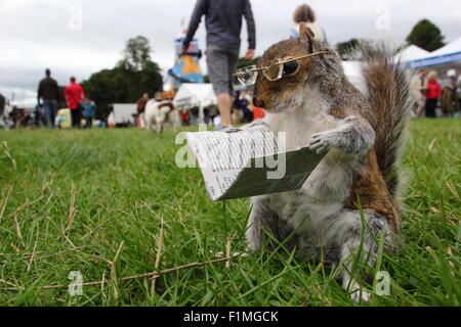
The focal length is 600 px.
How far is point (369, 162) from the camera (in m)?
0.497
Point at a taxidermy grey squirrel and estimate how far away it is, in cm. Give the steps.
Position in the image: (348, 162)
Edge pixels: (334, 50), (354, 299)
Span in pixels = √((354 - 334)² + (299 - 50)²) = 250 px
True span ≈ 20.4 cm
Depth = focal length × true span / span in pixels = 600 × 20.4 / 250 = 49.0 cm
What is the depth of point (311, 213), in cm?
48.5
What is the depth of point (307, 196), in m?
0.483
